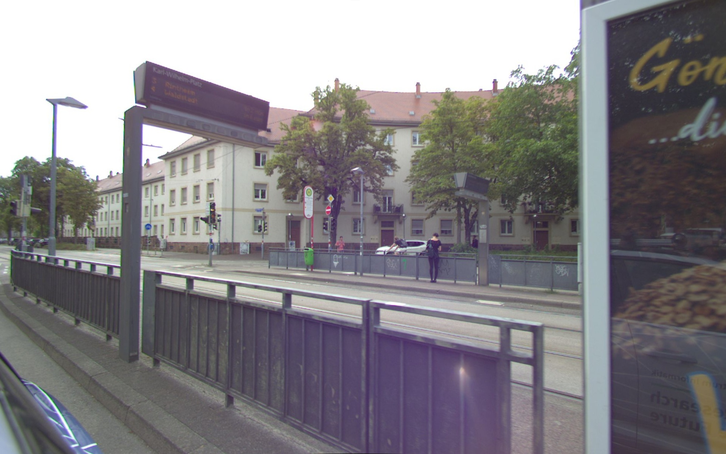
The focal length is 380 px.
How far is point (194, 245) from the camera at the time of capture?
36.6m

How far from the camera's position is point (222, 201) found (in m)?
33.8

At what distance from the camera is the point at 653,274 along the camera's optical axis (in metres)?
8.57

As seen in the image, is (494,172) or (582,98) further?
(494,172)

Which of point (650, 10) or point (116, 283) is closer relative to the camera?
point (650, 10)

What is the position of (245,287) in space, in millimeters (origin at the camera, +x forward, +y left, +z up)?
(11598, 3447, -1857)

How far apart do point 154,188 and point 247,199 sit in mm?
31841

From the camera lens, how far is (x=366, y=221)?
38.6 m

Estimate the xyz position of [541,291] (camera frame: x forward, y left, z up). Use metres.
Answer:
(9.95, -4.86, -1.67)

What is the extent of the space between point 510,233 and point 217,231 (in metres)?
28.3

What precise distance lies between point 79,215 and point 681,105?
61.9 meters

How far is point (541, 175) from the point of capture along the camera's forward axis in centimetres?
2150

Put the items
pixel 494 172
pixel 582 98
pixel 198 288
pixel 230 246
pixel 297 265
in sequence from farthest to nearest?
pixel 230 246, pixel 494 172, pixel 297 265, pixel 198 288, pixel 582 98

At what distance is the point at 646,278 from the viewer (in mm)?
8653

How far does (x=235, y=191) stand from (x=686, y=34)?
35363mm

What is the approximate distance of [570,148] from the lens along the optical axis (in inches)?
774

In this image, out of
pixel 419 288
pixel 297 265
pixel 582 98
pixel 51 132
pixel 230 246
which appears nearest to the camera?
pixel 582 98

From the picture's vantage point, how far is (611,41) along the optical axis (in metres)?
1.31

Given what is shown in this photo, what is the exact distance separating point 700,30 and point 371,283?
422 inches

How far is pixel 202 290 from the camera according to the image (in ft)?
36.3

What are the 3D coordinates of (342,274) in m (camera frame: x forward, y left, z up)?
(14.93, 0.61, -1.88)

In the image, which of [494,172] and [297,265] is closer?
[297,265]

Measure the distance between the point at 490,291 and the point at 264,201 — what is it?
28.9 metres
